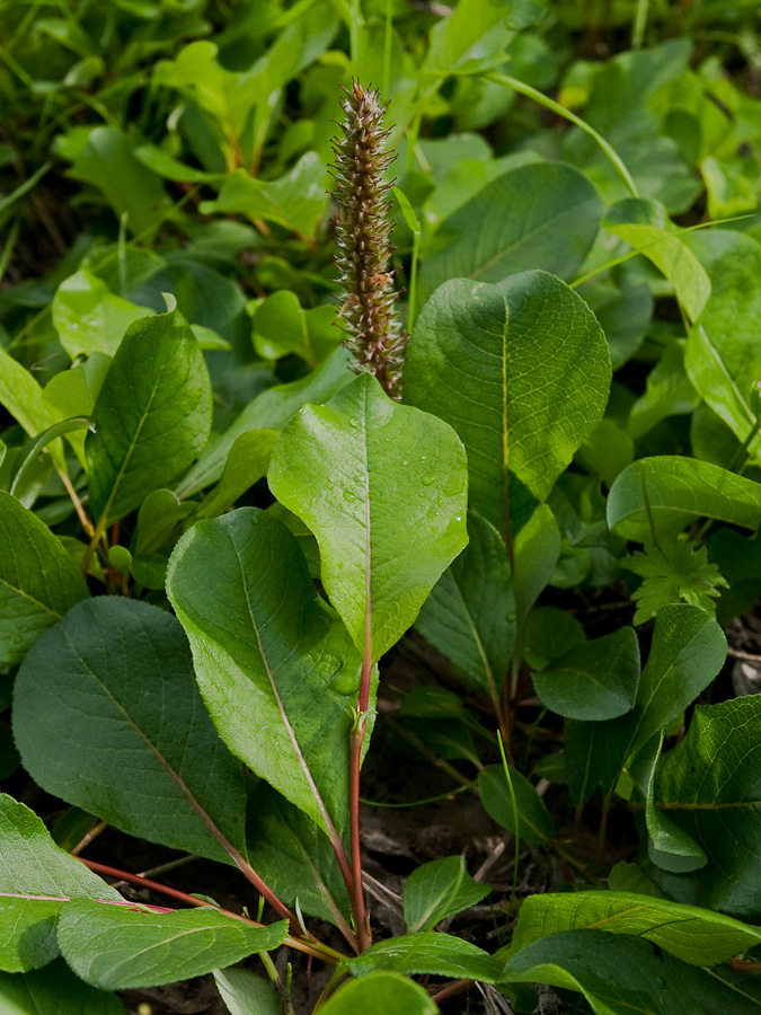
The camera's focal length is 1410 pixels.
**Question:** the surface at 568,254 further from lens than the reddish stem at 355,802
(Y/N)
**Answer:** Y

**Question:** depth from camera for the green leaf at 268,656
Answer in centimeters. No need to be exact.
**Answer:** Close to 24 cm.

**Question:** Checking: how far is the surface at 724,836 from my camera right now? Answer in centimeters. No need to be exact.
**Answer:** 23 cm or so.

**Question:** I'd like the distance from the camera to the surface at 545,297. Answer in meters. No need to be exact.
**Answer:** 0.26 m or so.

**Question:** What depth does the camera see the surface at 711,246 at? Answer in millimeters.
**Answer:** Close to 295 mm.

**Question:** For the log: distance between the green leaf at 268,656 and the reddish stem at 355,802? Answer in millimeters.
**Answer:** Around 29 mm.

